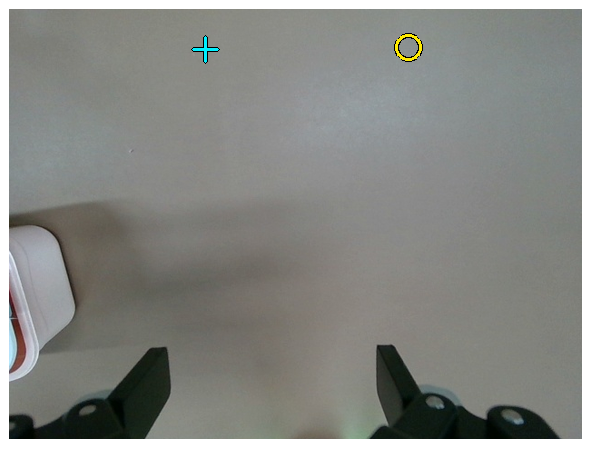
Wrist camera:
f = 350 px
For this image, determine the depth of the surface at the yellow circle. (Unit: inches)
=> 21.4 inches
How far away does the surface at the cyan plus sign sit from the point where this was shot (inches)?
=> 21.9 inches
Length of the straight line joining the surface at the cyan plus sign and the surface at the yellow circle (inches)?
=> 12.5 inches
